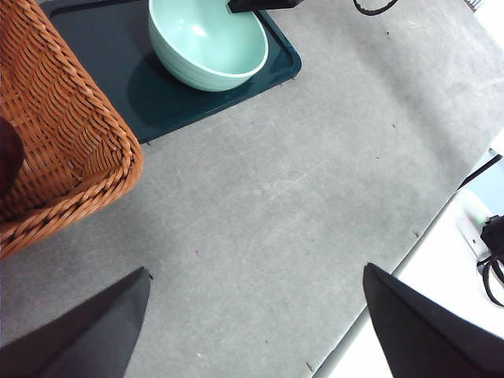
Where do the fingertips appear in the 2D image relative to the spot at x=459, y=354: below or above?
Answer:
above
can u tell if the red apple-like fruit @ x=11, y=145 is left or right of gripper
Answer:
left
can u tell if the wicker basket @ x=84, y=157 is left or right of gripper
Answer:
left
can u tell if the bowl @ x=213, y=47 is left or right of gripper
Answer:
left
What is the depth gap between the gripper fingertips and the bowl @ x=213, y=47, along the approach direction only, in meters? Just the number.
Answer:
0.331
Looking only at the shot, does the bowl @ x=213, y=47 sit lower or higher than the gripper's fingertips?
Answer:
higher
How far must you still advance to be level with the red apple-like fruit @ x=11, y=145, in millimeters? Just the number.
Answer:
114
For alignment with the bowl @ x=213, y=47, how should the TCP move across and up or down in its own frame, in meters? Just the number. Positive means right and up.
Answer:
-0.052, 0.079
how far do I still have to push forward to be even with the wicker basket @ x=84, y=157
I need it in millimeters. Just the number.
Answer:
164
